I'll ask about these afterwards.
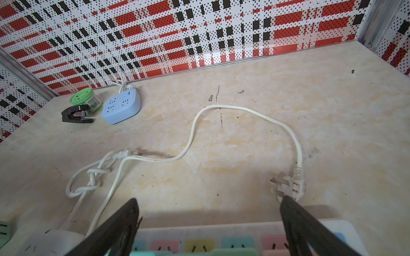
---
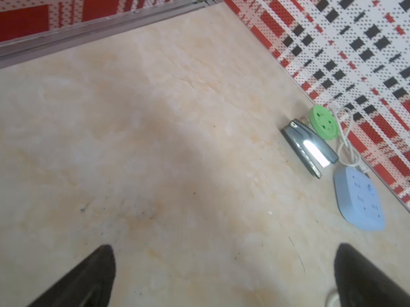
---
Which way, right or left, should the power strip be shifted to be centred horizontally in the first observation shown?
Right.
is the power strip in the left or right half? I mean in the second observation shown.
Right.
